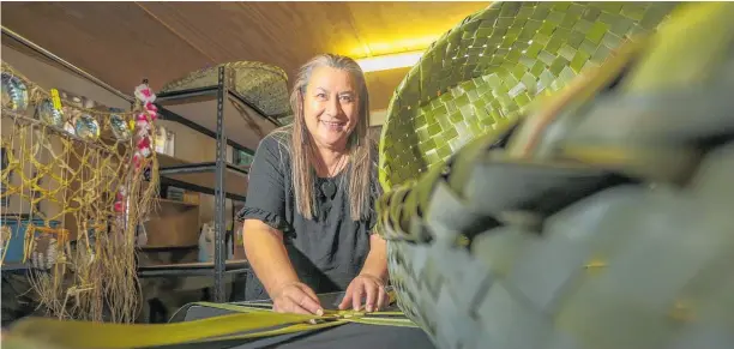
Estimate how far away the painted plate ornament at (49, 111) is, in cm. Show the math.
Endpoints: (50, 98), (50, 124)
Real size ≈ 7.3 cm
Size in the image = 124 − 98 = 26 px
Focal length ≈ 480 px
Distance from the camera = focal length × real size / size in the image = 480 × 7.3 / 26 = 134.8 cm
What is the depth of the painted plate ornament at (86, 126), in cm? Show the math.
Endpoints: (74, 126), (100, 126)
Real size ≈ 8.0 cm
Size in the image = 100 − 74 = 26 px
Distance from the camera = focal length × real size / size in the image = 480 × 8.0 / 26 = 147.7 cm
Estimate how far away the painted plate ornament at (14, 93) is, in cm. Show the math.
Endpoints: (13, 74), (14, 110)
Real size ≈ 9.0 cm
Size in the image = √((14 − 13)² + (110 − 74)²) = 36 px
Distance from the camera = focal length × real size / size in the image = 480 × 9.0 / 36 = 120.0 cm
